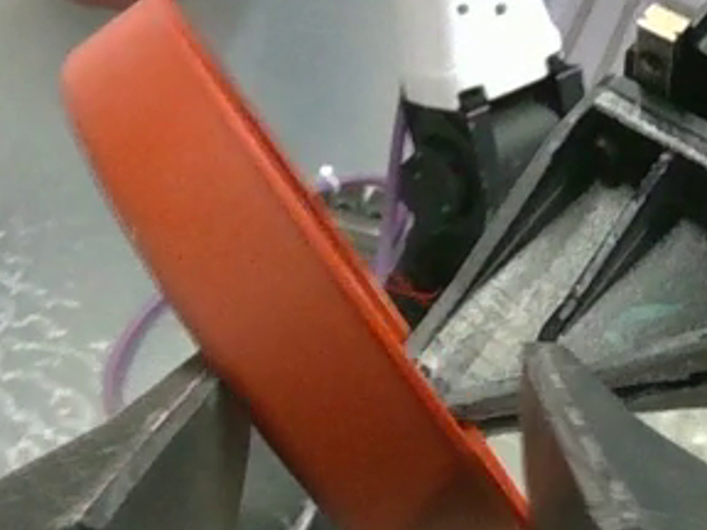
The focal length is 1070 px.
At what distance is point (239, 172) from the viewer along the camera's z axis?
0.128m

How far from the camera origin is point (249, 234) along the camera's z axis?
0.127 metres

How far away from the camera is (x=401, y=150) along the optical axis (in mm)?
530

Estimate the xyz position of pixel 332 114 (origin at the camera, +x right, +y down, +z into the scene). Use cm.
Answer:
(-1.2, -9.8, 69.2)

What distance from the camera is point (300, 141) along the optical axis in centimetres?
67.5

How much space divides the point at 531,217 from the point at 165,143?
0.392 ft

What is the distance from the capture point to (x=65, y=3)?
0.767 meters

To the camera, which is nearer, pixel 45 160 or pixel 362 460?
pixel 362 460

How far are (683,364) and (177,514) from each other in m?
0.131

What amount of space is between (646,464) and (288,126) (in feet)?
1.973

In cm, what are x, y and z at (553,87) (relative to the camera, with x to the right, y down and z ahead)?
(9.3, -8.3, 48.8)

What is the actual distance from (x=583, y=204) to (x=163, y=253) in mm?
128

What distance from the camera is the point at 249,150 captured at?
0.420 ft

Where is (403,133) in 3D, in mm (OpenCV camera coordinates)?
(25, -65, 522)

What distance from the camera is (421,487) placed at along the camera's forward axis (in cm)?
13.3

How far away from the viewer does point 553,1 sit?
77.1cm

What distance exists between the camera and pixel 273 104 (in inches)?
27.47

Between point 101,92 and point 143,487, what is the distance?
0.060 metres

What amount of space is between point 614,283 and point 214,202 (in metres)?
0.119
